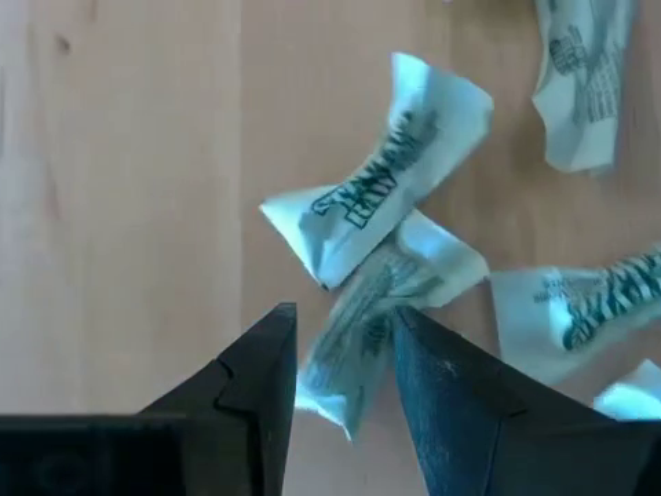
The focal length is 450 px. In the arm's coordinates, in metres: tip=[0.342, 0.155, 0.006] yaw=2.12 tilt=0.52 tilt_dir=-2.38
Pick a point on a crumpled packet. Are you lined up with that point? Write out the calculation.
Crumpled packet: at (335, 379)
Spot straight below the gripper: (352, 330)
Gap right in the picture ≈ -0.005 m
Gap up in the picture ≈ -0.011 m
Picture right, in the arm's axes = (cos(yaw), sin(yaw)) = (cos(2.12), sin(2.12)) = (-0.522, 0.853)
Picture up, in the arm's axes = (-sin(yaw), cos(yaw)) = (-0.853, -0.522)
Move = gap right × picture right + gap up × picture up = -0.005 × (-0.522, 0.853) + (-0.011) × (-0.853, -0.522) = (0.012, 0.001) m
New position = tip + move = (0.342, 0.155) + (0.012, 0.001) = (0.354, 0.156) m
Distance to move = √(0.012² + 0.001²) = 0.012 m
Lined up (within 0.02 m)? 0.012 < 0.02, so yes
